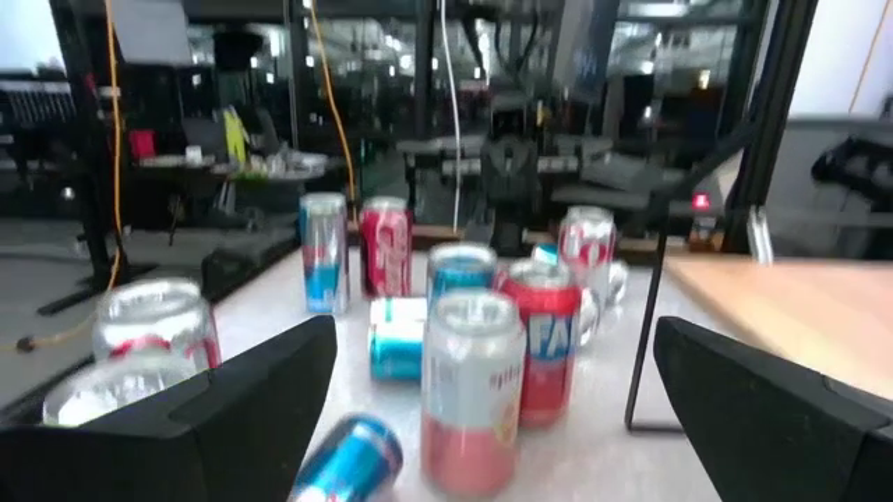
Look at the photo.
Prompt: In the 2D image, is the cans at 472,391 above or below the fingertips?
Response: below

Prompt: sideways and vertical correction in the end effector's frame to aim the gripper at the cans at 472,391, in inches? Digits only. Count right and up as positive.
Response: [0.1, -4.1]

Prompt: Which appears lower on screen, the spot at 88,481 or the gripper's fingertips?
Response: the spot at 88,481

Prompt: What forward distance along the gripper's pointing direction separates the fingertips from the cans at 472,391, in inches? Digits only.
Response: 4.6

